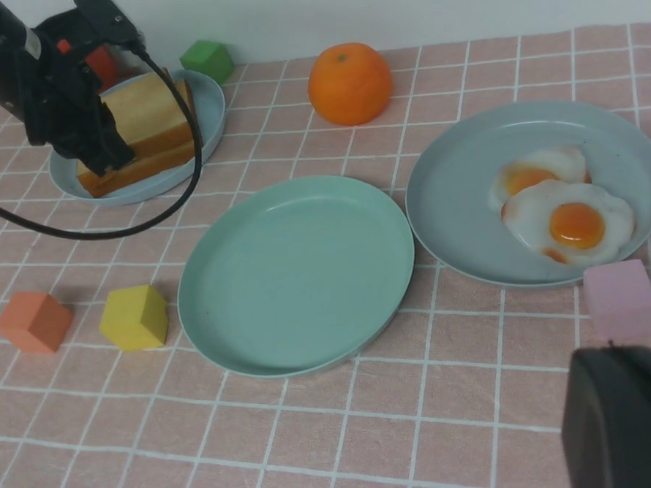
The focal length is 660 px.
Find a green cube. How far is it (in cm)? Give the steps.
Pixel: (208, 59)
Endpoints: (188, 49), (233, 69)
Span in the image = √((233 − 188)² + (69 − 49)²) = 49 px
Actual span ≈ 5.1 cm
Distance = focal length × actual span / span in the image = 660 × 5.1 / 49 = 68.7 cm
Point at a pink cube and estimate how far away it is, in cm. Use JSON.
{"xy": [622, 302], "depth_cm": 39.8}
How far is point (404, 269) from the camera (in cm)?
48.5
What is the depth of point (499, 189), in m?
0.513
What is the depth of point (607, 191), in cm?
49.5
